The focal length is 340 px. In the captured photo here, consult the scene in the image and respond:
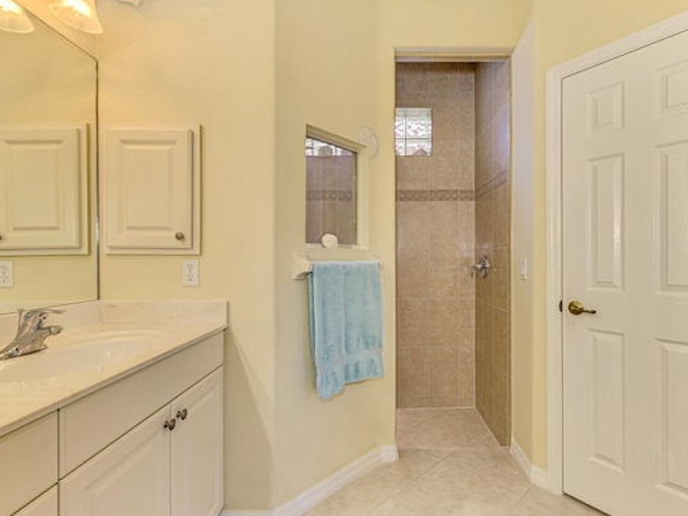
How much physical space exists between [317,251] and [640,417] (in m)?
1.63

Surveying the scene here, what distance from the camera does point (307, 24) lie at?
5.39 feet

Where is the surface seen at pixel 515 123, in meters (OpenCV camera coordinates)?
(1.03, -0.80, 1.94)

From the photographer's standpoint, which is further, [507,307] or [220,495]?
[507,307]

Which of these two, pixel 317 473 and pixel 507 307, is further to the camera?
pixel 507 307

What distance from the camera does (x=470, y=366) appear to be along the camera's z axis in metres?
2.75

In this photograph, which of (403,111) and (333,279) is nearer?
(333,279)

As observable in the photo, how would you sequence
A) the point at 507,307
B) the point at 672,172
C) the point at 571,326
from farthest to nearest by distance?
the point at 507,307, the point at 571,326, the point at 672,172

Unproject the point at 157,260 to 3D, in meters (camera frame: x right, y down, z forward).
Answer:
(-0.82, 0.01, 1.58)

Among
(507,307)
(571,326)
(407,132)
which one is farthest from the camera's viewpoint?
(407,132)

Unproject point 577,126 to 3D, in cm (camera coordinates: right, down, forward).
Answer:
(113, -64, 156)

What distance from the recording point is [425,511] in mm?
1565

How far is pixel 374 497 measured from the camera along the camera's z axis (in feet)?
5.49

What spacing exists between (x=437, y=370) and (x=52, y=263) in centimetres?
252

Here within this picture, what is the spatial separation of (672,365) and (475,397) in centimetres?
163

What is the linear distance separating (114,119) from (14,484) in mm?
1425

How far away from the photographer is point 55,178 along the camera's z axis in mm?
1460

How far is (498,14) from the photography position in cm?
191

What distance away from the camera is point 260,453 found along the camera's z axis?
153cm

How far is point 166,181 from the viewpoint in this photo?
1549 millimetres

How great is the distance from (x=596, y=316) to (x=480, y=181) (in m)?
1.40

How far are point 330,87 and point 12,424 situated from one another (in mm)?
1673

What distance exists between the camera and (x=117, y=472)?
970 millimetres
